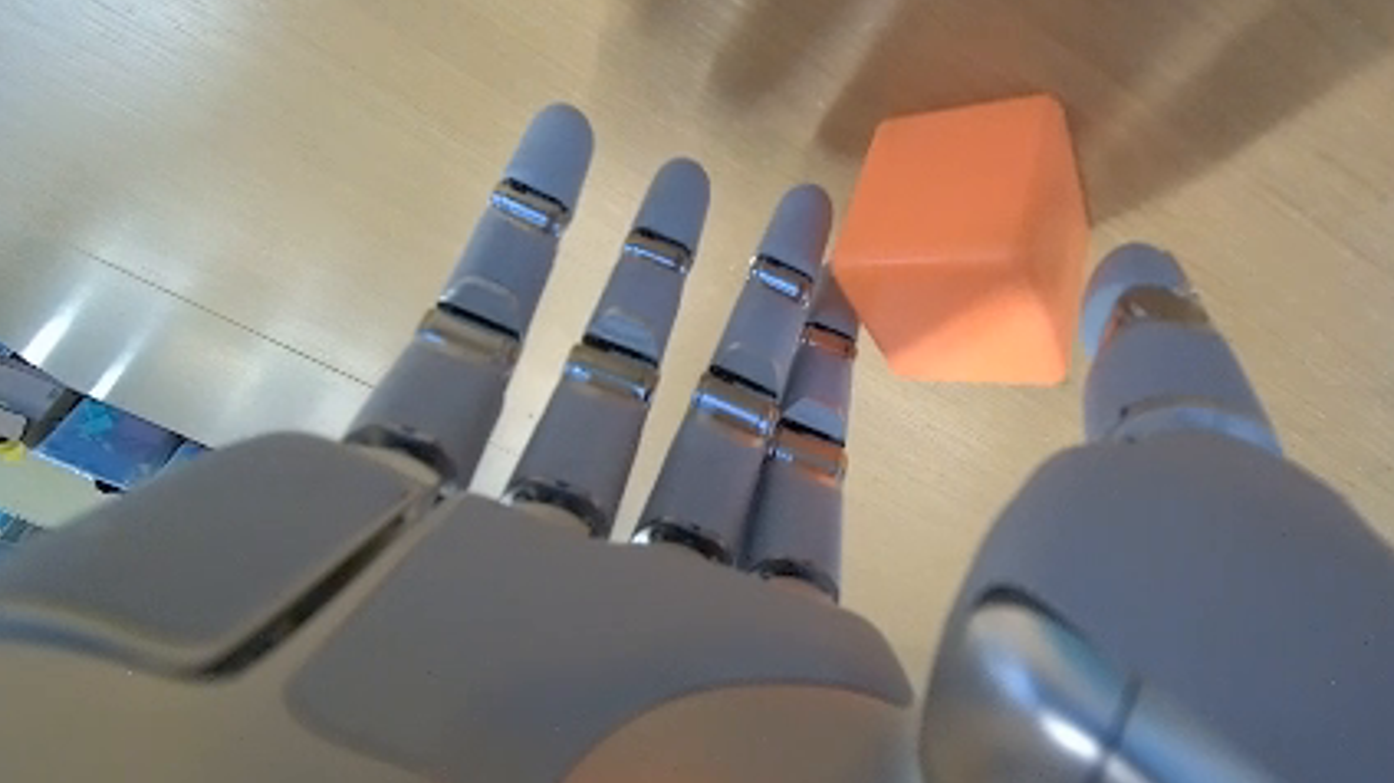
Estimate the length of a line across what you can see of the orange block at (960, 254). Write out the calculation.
Physical size ≈ 5.5 cm
Endpoints: (960, 110), (960, 379)
Size in the image = 379 - 110 = 269 px
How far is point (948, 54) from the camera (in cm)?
16.0
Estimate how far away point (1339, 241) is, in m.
0.17
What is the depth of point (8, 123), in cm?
34.3
